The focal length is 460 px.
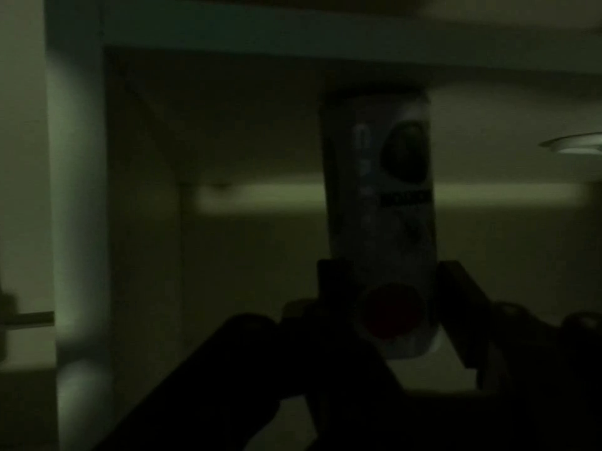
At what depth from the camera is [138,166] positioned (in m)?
0.171

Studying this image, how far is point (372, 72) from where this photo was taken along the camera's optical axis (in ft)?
0.454

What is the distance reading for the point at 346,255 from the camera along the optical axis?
158 mm

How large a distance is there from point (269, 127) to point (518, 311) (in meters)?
0.132

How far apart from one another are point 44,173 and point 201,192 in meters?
0.161

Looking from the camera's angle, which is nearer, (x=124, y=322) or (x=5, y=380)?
(x=124, y=322)

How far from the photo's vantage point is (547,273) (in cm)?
57.3

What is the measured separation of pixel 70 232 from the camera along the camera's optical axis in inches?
4.46

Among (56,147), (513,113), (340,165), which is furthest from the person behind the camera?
(513,113)

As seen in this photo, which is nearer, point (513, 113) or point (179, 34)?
point (179, 34)

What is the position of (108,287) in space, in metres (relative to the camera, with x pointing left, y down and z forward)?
(0.048, 0.015, 0.116)

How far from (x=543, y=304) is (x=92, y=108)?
592 millimetres

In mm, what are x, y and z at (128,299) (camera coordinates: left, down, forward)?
(54, 23, 145)

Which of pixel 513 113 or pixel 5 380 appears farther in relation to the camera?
pixel 5 380

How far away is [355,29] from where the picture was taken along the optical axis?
126mm

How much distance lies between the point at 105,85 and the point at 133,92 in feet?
0.128

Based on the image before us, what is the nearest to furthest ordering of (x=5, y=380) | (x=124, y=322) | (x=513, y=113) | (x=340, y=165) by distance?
(x=124, y=322) → (x=340, y=165) → (x=513, y=113) → (x=5, y=380)

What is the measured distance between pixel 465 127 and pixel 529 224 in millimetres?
400

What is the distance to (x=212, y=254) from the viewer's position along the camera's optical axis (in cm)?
49.2

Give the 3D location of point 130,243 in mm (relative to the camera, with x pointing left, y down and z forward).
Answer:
(55, 6, 150)

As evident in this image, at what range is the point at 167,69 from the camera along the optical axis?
0.131 m

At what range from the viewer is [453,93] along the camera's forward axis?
16.4 centimetres

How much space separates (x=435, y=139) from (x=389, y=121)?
0.115 metres
